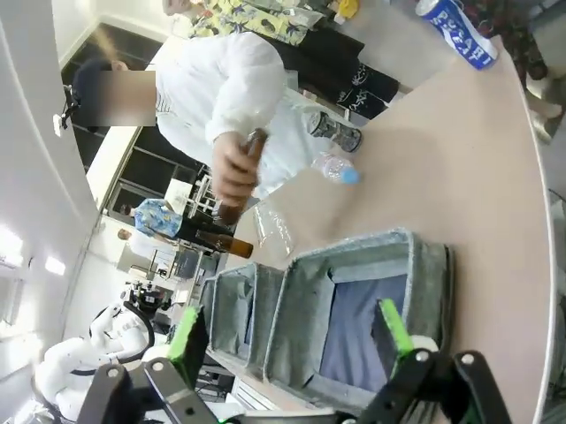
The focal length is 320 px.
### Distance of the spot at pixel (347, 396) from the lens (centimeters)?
39.4 cm

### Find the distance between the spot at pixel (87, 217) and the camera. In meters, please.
4.599 m

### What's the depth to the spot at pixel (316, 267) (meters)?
0.545 m

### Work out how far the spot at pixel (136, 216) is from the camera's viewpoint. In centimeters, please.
397.9 cm

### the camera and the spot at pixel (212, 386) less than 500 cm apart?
yes

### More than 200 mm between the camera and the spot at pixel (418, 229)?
yes

